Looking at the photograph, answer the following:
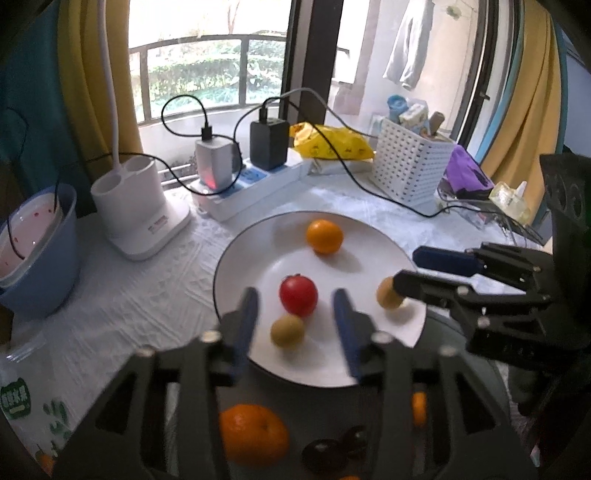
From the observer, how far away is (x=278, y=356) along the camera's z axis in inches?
5.48

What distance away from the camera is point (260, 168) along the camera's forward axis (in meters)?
0.303

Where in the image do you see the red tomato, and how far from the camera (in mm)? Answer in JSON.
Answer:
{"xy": [298, 296], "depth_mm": 160}

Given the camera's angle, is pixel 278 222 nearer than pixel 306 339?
No

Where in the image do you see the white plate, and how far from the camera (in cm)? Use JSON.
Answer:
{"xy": [236, 259], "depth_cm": 19.1}

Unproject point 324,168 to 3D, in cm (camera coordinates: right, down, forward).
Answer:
(4.9, -11.2, 34.6)

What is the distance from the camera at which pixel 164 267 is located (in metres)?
0.200

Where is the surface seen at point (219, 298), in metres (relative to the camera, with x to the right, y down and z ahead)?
(-0.054, 0.043, 0.153)

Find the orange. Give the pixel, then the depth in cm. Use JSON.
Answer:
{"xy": [324, 236], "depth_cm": 21.5}

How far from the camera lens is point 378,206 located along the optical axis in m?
0.309

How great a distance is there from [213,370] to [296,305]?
3.97 inches

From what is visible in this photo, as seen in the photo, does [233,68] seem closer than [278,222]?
No

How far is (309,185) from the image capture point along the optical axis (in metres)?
0.328

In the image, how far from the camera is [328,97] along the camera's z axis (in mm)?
362

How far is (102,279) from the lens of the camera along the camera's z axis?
0.171 metres

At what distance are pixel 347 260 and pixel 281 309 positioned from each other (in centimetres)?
8.6

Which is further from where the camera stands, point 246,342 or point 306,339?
point 306,339

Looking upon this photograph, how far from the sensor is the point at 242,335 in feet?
0.266

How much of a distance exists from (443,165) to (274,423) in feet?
1.256

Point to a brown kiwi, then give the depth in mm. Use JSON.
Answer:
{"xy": [287, 331], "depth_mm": 142}

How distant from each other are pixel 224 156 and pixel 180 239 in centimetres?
10.7
